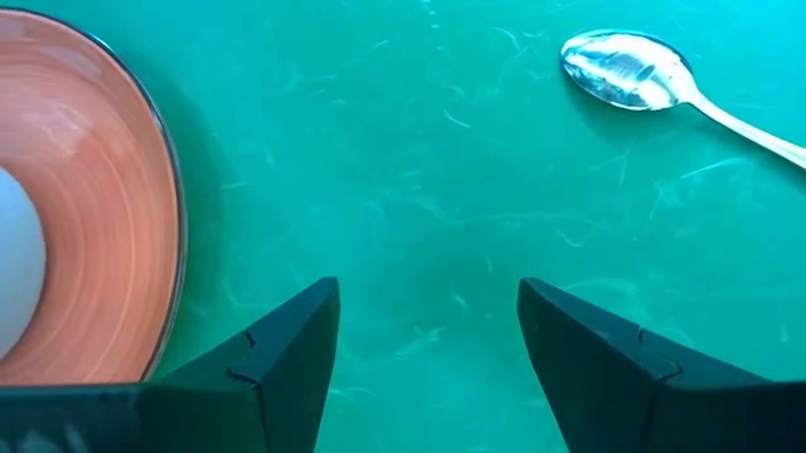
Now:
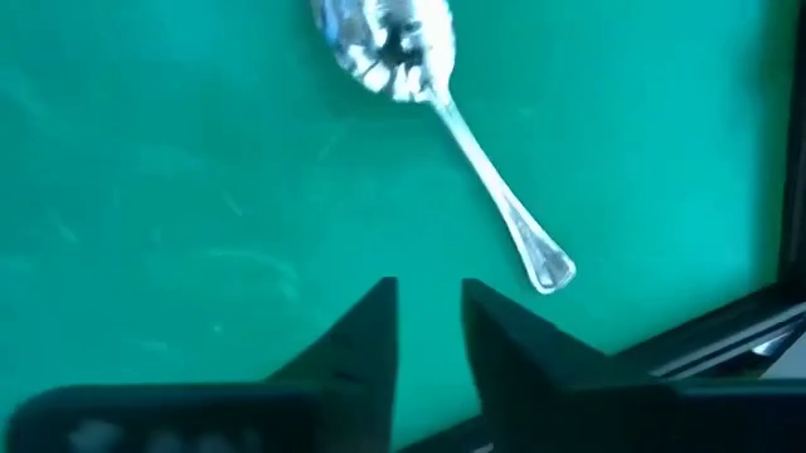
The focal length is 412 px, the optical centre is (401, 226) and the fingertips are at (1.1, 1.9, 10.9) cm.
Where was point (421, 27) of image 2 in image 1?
[655, 67]
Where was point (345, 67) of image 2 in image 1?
[606, 100]
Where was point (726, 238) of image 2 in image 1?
out of view
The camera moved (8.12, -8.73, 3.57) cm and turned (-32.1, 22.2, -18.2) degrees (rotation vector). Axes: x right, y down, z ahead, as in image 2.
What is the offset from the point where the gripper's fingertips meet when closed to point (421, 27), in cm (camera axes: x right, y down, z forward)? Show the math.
Same point in image 1: (655, 67)
Lens distortion: small
Without the rotation = (655, 67) rotated by (32.1, -22.2, 18.2) degrees = (602, -134)
Parallax in x = 602 − 421 = 181 px
Pixels from centre = 602 − 401 = 201 px
Depth = (focal length × move right − pixels from centre × move ahead) ÷ parallax = (412 × 8.12 − 201 × 3.57) ÷ 181 = (3345.44 − 717.57) ÷ 181 = 2627.87 ÷ 181 = 14.5 cm
Right of the camera = (x − centre x) × depth ÷ focal length = (421 − 401) × 14.5 ÷ 412 = 0.7 cm
Down from the camera = (y − centre y) × depth ÷ focal length = (27 − 226) × 14.5 ÷ 412 = -7.0 cm
From the fingertips = (right, down, depth) − fingertips = (0.7, -7.0, 14.5) − (1.1, 1.9, 10.9) = (-0.4, -8.9, 3.6) cm
Between the fingers? no
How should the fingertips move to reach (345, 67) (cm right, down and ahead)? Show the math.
Same point in image 1: (606, 100)
Lens distortion: small
Without the rotation = (606, 100) rotated by (32.1, -22.2, 18.2) degrees = (541, -120)
Parallax in x = 541 − 345 = 196 px
Pixels from centre = 541 − 401 = 140 px
Depth = (focal length × move right − pixels from centre × move ahead) ÷ parallax = (412 × 8.12 − 140 × 3.57) ÷ 196 = (3345.44 − 499.8) ÷ 196 = 2845.64 ÷ 196 = 14.5 cm
Right of the camera = (x − centre x) × depth ÷ focal length = (345 − 401) × 14.5 ÷ 412 = -2.0 cm
Down from the camera = (y − centre y) × depth ÷ focal length = (67 − 226) × 14.5 ÷ 412 = -5.6 cm
From the fingertips = (right, down, depth) − fingertips = (-2.0, -5.6, 14.5) − (1.1, 1.9, 10.9) = (-3.1, -7.5, 3.6) cm
Between the fingers? no
